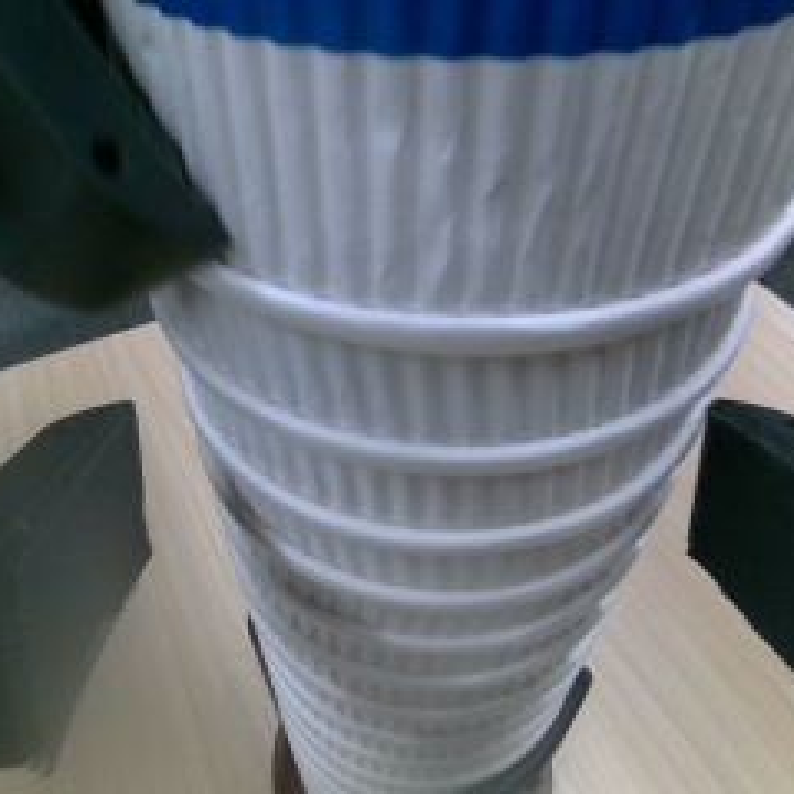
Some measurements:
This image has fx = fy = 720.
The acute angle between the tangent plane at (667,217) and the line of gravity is 5°.
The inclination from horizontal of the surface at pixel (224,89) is 85°.
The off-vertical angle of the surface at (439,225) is 6°.
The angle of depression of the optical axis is 49°.
